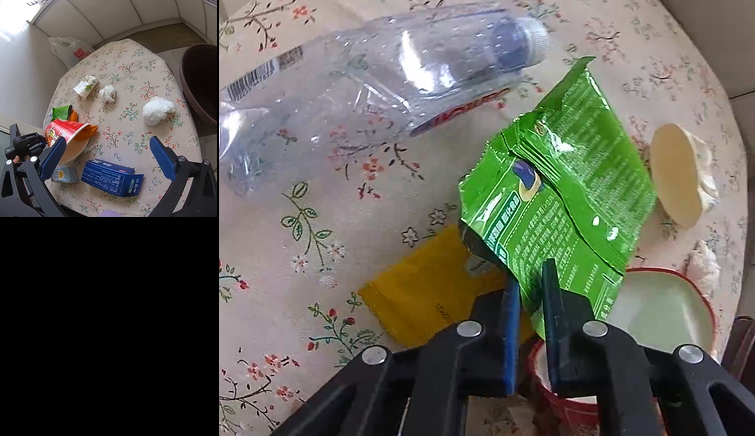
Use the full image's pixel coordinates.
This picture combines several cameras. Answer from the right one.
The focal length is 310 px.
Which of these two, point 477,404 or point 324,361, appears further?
point 477,404

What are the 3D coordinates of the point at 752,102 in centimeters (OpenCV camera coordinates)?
(83.6, -35.8, 65.0)

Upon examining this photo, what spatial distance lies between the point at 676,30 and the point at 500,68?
0.338 metres

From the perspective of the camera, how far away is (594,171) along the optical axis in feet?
0.484

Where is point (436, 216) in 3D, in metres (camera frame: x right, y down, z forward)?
(-0.027, -0.001, 0.165)

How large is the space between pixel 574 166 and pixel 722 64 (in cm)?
93.3

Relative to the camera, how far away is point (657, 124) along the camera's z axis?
0.250 meters

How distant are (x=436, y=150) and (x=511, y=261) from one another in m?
0.083

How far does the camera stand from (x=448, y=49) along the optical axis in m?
0.123

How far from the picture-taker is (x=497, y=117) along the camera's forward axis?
0.598ft

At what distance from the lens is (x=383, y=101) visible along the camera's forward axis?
0.381 feet

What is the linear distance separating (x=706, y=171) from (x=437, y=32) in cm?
27.1

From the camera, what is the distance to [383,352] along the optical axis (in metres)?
0.073

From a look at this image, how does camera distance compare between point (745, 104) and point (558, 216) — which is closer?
point (558, 216)

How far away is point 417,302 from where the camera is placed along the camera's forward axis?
155 mm

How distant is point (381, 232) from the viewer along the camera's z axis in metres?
0.152

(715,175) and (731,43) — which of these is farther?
(731,43)
